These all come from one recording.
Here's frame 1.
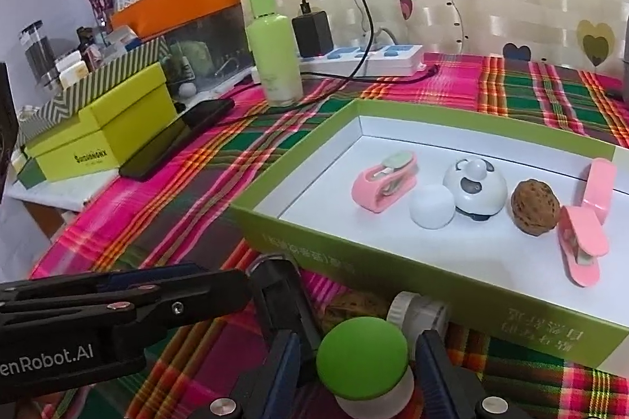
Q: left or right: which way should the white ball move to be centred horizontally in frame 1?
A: left
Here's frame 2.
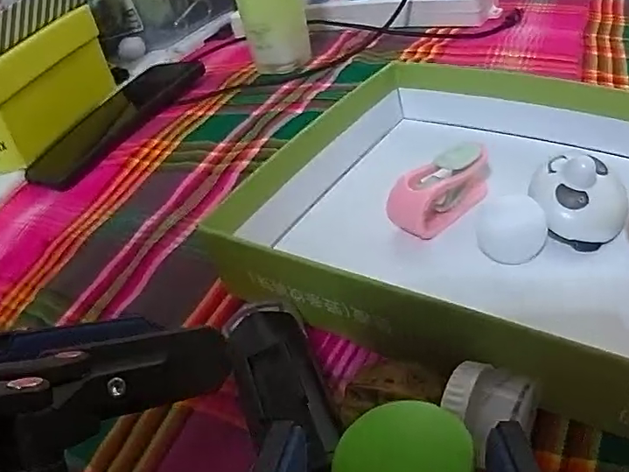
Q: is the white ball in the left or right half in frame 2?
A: right
